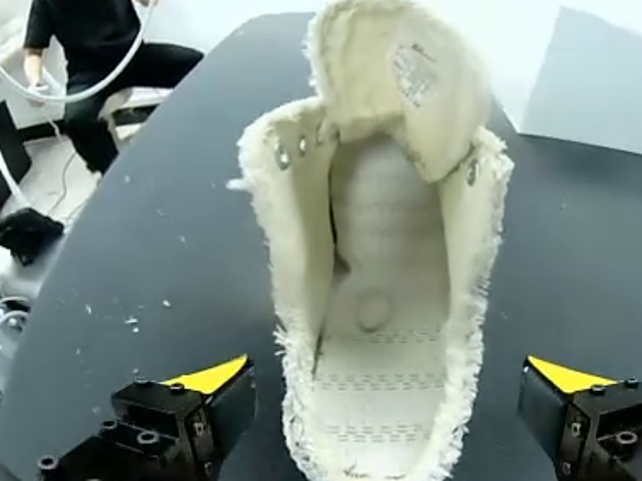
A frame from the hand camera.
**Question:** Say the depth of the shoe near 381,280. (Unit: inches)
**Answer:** Roughly 7.8 inches.

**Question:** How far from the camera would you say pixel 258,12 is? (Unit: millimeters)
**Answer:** 1350 millimeters from the camera.

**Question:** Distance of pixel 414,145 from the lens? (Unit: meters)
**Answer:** Pixel 414,145 sits about 0.177 meters away.

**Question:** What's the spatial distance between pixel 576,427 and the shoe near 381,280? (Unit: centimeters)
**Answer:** Roughly 14.2 centimeters in a straight line.

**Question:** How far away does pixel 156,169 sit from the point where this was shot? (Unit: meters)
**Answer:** Estimated at 0.282 meters.

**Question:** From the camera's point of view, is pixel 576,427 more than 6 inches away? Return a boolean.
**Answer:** false

